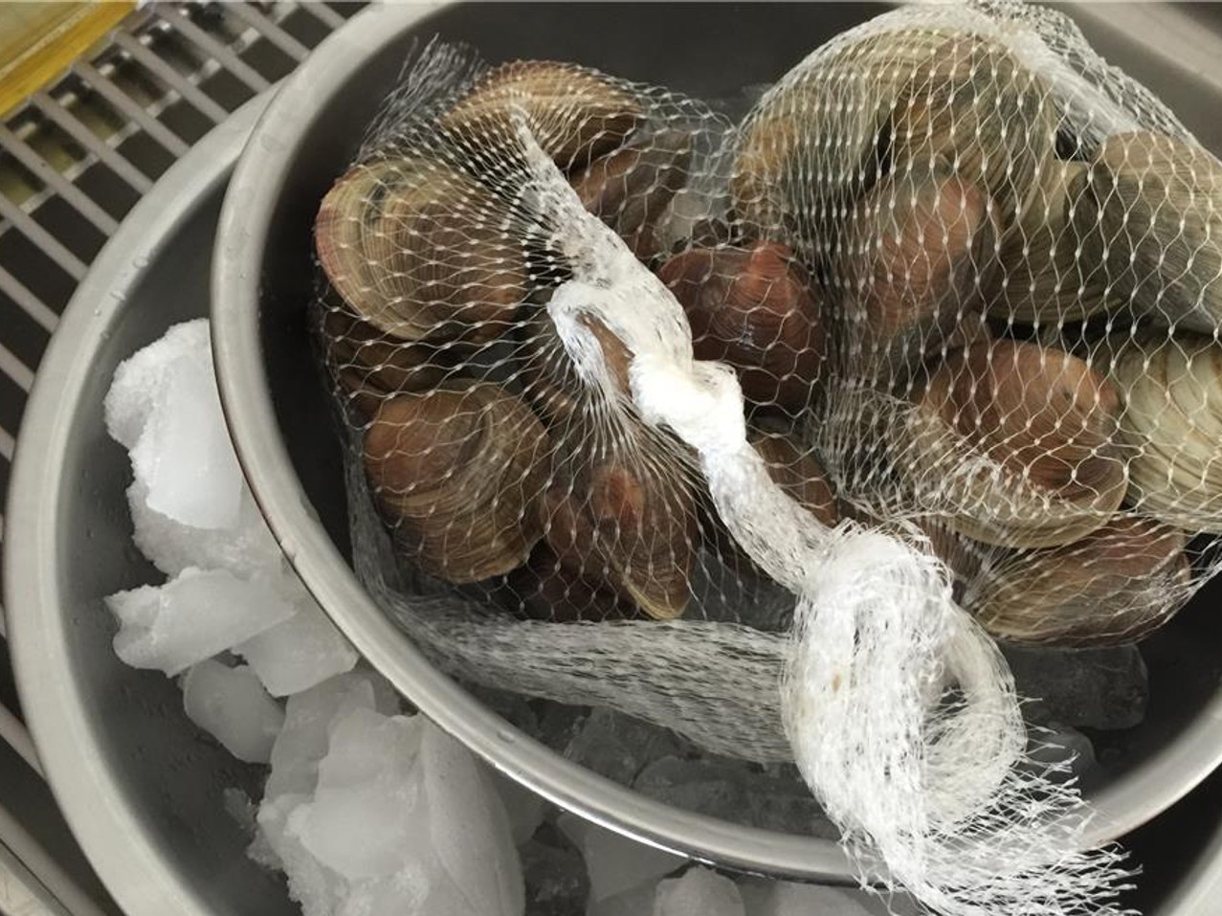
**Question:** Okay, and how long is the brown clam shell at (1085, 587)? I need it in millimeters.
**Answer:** Looks like 60 mm.

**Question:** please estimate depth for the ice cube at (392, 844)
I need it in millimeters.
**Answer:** About 554 mm.

